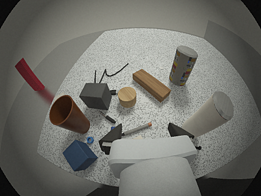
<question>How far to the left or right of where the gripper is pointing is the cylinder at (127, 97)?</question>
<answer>1.3 in left</answer>
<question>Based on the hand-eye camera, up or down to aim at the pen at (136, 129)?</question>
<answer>Down</answer>
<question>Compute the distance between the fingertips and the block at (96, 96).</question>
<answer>5.0 in</answer>
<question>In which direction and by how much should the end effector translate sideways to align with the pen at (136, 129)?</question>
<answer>0.4 in left</answer>
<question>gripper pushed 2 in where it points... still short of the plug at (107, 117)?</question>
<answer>Yes</answer>
